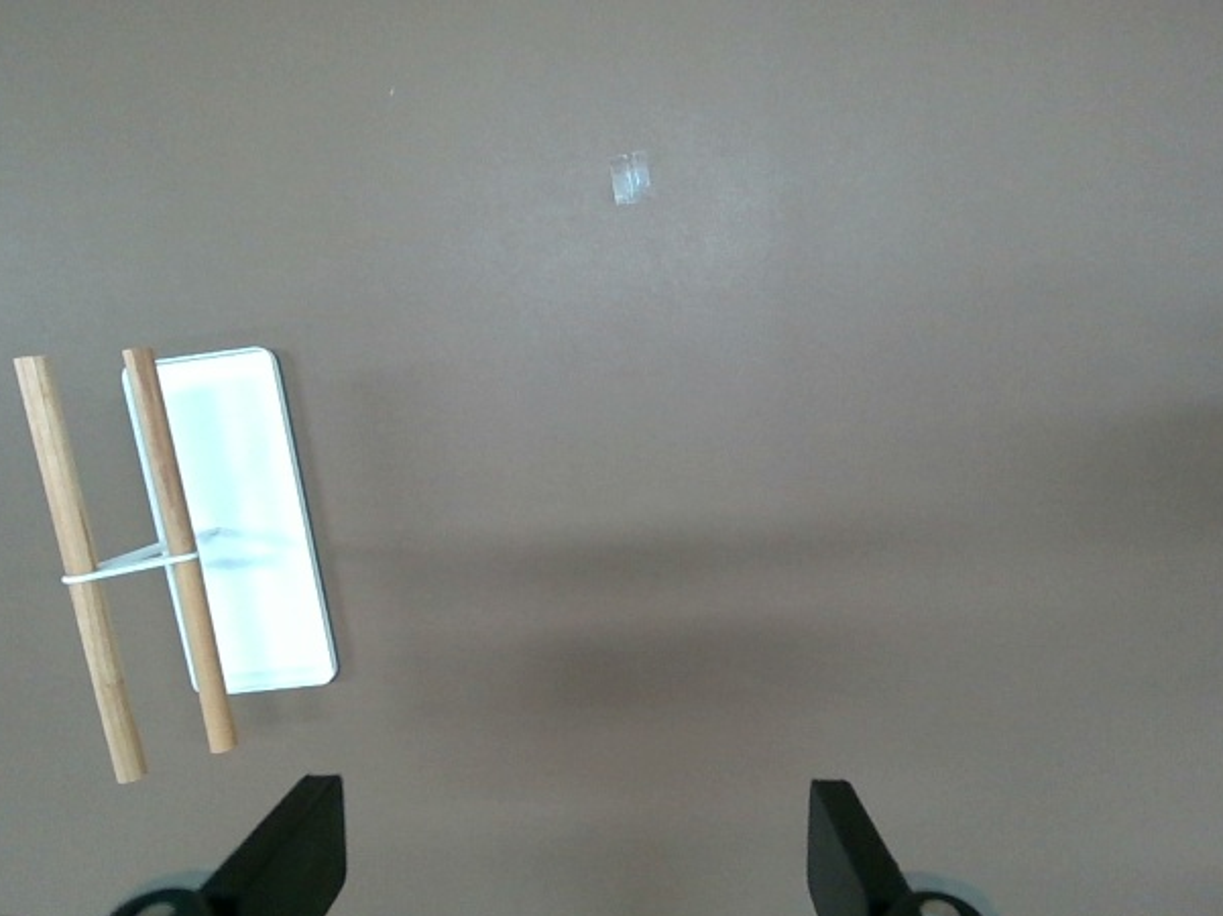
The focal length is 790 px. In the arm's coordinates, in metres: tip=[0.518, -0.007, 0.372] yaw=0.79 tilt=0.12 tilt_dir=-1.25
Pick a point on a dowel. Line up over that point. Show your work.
Dowel: pixel (37, 385)
Where the gripper would land: (644, 478)
Gap right in the picture ≈ -0.310 m
Gap up in the picture ≈ 0.077 m
Picture right, in the arm's axes = (cos(yaw), sin(yaw)) = (cos(0.79), sin(0.79)) = (0.704, 0.710)
Picture up, in the arm's axes = (-sin(yaw), cos(yaw)) = (-0.710, 0.704)
Move = gap right × picture right + gap up × picture up = -0.310 × (0.704, 0.710) + 0.077 × (-0.710, 0.704) = (-0.273, -0.166) m
Target = tip + move = (0.518, -0.007) + (-0.273, -0.166) = (0.245, -0.173) m
Length of the move = √((-0.273)² + (-0.166)²) = 0.320 m
Lined up before the move (within 0.02 m)? 0.320 ≥ 0.02, so no
